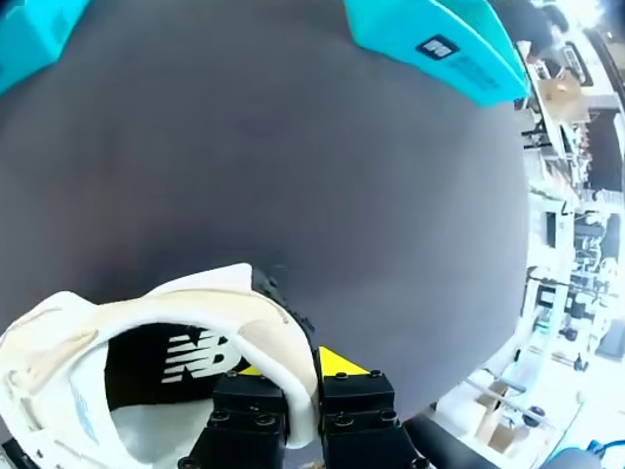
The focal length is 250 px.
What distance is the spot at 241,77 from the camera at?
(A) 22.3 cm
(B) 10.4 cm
A
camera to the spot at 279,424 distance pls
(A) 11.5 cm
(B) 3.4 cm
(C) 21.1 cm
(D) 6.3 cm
D
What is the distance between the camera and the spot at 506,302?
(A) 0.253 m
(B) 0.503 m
B
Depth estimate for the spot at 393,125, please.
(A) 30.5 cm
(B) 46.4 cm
A
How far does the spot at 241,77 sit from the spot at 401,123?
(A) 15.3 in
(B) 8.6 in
B
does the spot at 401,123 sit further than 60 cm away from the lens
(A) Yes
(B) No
B
